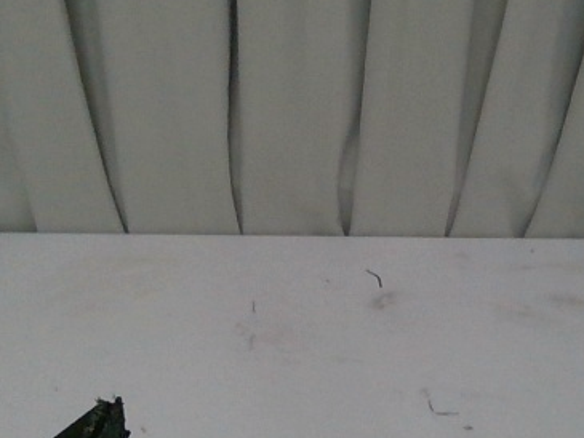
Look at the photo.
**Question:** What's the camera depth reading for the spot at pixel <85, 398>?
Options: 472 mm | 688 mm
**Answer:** 472 mm

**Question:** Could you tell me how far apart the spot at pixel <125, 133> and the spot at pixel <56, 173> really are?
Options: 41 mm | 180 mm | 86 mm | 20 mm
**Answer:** 86 mm

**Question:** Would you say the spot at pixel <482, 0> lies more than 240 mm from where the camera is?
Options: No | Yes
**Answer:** Yes

